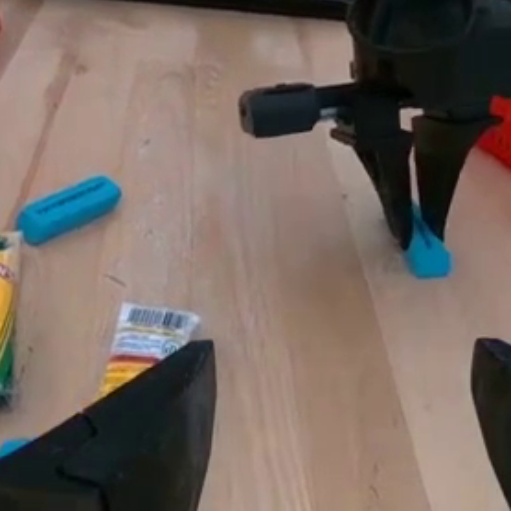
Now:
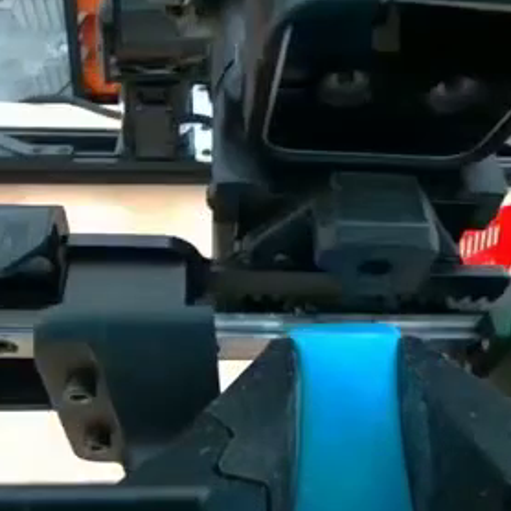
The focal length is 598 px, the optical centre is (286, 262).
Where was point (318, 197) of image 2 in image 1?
moved
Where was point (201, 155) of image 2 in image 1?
out of view
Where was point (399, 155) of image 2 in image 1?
moved
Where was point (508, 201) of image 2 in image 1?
out of view
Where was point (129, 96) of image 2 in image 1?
out of view
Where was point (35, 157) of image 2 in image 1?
out of view
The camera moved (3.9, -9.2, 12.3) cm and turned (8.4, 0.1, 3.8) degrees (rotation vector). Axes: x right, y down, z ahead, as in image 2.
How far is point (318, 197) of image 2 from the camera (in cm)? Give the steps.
Same point in image 1: it moved, so can't triangulate
Depth by eye ≈ 11.7 cm
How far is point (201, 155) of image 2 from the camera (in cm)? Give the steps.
Same point in image 1: out of view, so can't triangulate
Depth by eye ≈ 50.0 cm
